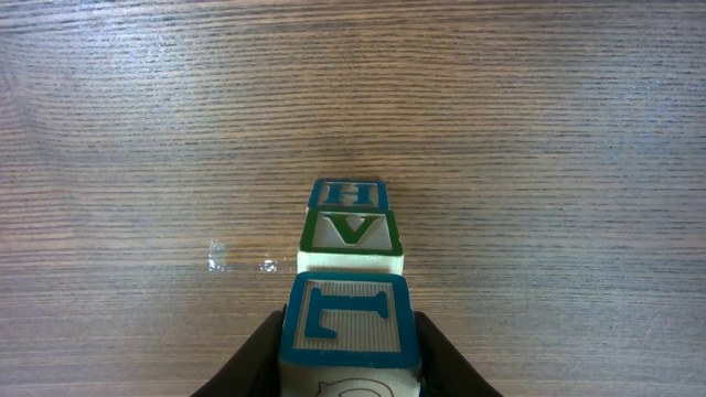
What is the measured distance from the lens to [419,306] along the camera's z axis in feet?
0.59

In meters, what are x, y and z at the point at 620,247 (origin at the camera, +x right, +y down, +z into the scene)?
(0.128, 0.024, 0.168)

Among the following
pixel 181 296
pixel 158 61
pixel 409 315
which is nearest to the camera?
pixel 409 315

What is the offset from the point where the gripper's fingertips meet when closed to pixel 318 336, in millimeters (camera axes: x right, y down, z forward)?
(-7, -5, -19)

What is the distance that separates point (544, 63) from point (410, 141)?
5.8 cm

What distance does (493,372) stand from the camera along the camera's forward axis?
0.658 ft

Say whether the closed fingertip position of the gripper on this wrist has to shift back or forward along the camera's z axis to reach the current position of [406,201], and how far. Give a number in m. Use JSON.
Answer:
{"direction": "forward", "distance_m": 0.063}

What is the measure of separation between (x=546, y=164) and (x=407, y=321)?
0.11 meters

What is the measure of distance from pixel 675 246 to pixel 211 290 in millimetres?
225

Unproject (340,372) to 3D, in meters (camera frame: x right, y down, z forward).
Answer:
(-0.002, 0.035, 0.071)

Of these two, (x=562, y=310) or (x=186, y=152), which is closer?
(x=186, y=152)

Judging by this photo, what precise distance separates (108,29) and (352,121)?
0.10m

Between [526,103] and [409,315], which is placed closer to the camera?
[409,315]

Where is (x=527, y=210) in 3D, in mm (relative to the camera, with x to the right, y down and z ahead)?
(80, 6, 160)

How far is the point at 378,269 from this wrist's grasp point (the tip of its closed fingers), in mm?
17

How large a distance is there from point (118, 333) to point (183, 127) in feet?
0.40

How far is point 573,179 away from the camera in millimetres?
154

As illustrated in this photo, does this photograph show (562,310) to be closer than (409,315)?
No

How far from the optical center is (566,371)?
0.20 m

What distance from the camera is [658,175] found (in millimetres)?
154

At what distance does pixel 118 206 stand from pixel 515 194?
17.6cm

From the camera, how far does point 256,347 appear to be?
7.1 cm

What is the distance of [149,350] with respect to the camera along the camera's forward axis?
19.3cm

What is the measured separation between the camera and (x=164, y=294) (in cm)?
17.8

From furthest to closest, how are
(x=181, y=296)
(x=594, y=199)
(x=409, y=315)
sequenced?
(x=181, y=296), (x=594, y=199), (x=409, y=315)

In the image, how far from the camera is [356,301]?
8.5cm

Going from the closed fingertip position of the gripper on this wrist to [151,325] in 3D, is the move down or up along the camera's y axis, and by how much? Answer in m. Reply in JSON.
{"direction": "down", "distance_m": 0.033}
